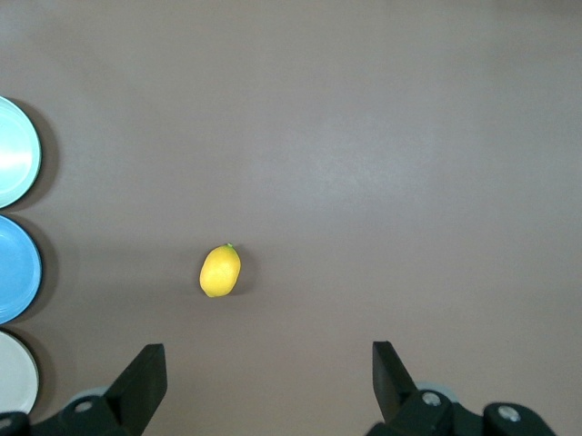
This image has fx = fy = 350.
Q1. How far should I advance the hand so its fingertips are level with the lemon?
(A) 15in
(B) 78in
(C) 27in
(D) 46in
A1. (A) 15in

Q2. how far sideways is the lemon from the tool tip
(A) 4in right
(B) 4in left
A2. (B) 4in left

